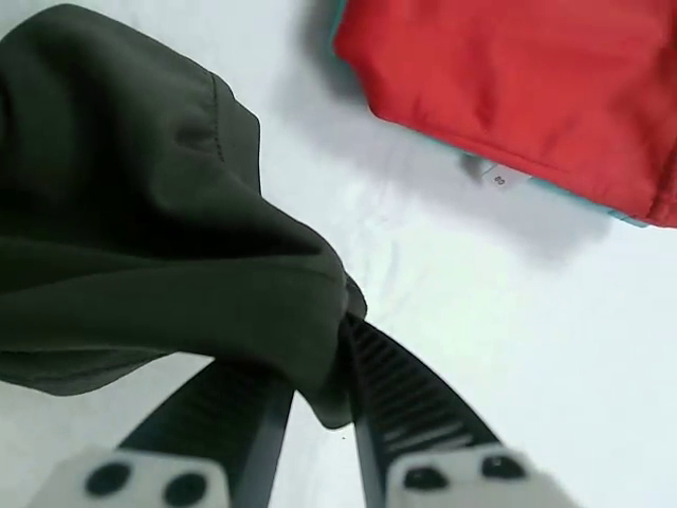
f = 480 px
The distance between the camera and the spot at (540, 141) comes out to 7.6 inches.
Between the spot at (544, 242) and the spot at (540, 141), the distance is 2.2 inches.
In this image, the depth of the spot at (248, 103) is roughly 7.9 inches.
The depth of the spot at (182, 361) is 7.7 inches.
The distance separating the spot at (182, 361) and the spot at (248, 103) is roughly 4.3 inches.
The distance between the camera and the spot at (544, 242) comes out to 9.0 inches.
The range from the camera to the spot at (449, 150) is 8.6 inches.
